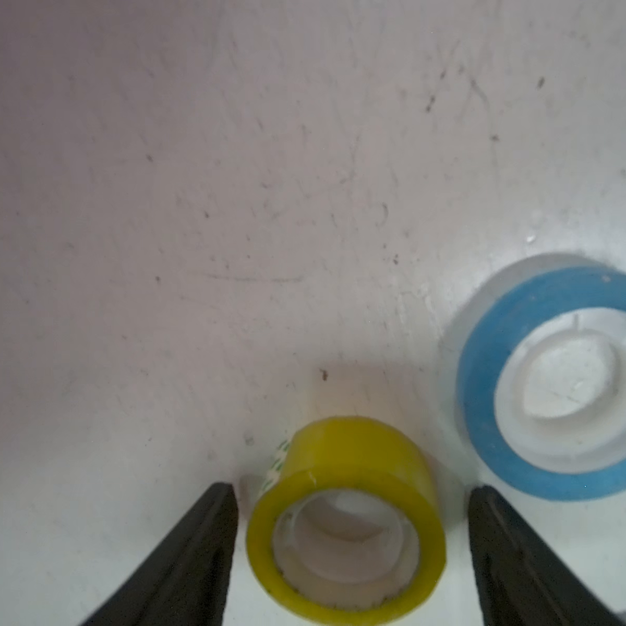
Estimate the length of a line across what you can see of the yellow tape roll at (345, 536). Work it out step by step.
True span ≈ 4.7 cm
Edges: (268, 485), (443, 567)
Span in pixels = √((443 - 268)² + (567 - 485)²) = 193 px
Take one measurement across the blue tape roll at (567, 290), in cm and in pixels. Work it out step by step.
True span ≈ 5.4 cm
Edges: (549, 271), (622, 489)
Span in pixels = √((622 - 549)² + (489 - 271)²) = 230 px
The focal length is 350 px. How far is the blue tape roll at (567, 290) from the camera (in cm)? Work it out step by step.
Distance = focal length × true span / span in pixels = 350 × 5.4 / 230 = 8.2 cm
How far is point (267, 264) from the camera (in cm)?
8.3
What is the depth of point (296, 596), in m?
0.090
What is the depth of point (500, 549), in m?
0.076
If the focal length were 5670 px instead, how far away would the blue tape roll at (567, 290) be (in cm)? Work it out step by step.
Distance = focal length × true span / span in pixels = 5670 × 5.4 / 230 = 133.1 cm
